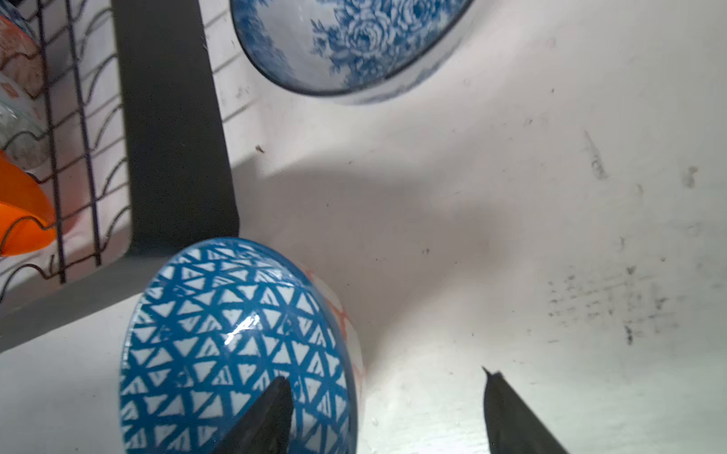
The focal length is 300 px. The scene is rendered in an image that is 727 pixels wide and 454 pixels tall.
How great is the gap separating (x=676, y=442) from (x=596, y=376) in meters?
0.032

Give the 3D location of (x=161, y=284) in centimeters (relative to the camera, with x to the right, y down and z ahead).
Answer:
(-9.0, 2.4, 14.5)

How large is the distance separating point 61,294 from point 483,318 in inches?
7.47

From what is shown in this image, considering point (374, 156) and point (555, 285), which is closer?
point (555, 285)

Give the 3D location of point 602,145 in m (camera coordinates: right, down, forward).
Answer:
(0.103, -0.033, 0.121)

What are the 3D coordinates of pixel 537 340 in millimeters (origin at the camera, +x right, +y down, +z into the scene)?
(77, 47, 128)

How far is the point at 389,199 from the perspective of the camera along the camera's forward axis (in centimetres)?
15.9

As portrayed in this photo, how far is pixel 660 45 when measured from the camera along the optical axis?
0.373ft

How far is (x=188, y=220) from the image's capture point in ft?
0.467

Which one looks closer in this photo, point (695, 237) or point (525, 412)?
point (525, 412)

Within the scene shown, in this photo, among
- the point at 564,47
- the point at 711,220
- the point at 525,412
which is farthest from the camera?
the point at 564,47

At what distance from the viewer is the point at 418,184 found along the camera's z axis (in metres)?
0.153

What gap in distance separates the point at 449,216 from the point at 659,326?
0.092 m

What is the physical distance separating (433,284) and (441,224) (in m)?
0.028

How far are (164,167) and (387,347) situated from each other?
129 millimetres

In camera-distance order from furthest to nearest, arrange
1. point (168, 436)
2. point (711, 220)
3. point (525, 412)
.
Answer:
point (168, 436)
point (711, 220)
point (525, 412)

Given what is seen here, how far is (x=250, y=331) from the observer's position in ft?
0.532

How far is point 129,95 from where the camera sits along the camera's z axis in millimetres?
134

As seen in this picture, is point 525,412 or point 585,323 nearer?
point 525,412

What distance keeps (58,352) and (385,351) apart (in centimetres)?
28.3

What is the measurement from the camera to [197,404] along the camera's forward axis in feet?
0.521

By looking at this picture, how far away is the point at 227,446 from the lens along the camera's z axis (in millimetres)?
71

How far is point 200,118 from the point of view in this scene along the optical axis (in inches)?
6.45
